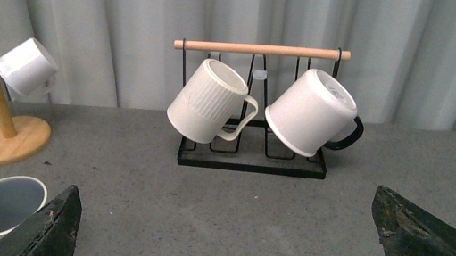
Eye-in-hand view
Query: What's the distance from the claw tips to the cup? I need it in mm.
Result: About 365 mm.
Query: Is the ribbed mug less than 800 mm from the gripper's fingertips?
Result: Yes.
